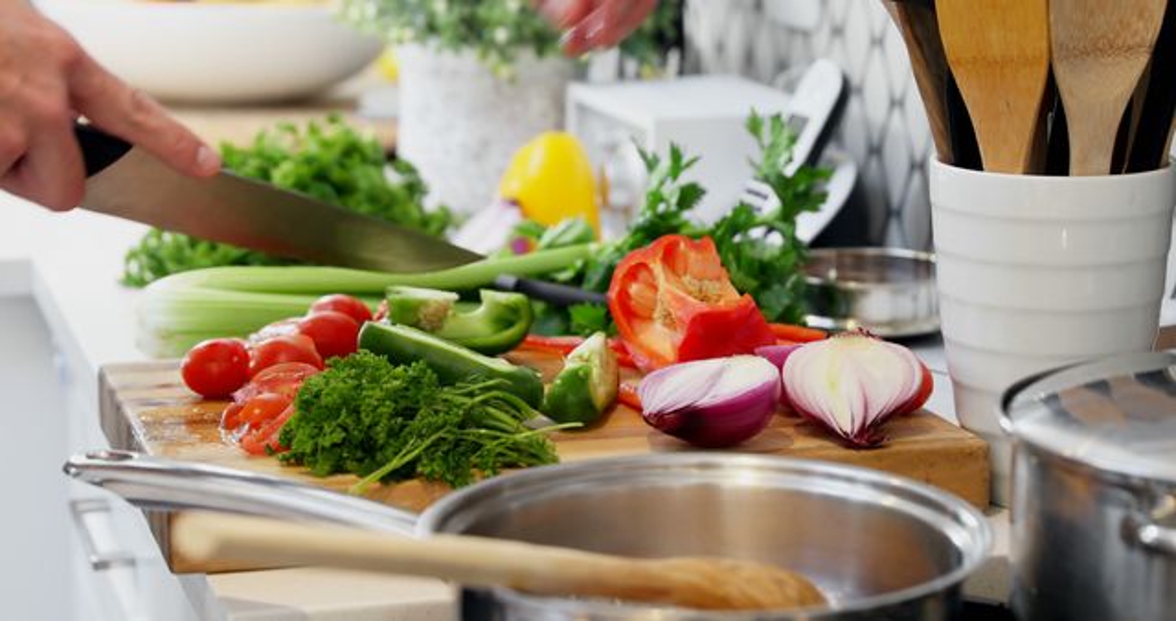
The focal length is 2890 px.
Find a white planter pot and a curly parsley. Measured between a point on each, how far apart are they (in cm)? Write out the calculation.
White planter pot: at (473, 118), depth ≈ 230.1 cm
Curly parsley: at (408, 425), depth ≈ 137.9 cm
Difference across the image ≈ 20.8 cm
Depth difference = 230.1 − 137.9 = 92.2 cm
Straight-line distance = √(difference across the image² + depth difference²) = √(20.8² + 92.2²) = 94.5 cm
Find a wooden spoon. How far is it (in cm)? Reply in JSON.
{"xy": [497, 563], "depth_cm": 108.5}
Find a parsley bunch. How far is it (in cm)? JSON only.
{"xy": [307, 173], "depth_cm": 195.3}
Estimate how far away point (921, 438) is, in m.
1.431
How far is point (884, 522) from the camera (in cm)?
121.7
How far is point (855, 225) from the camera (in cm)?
195.6
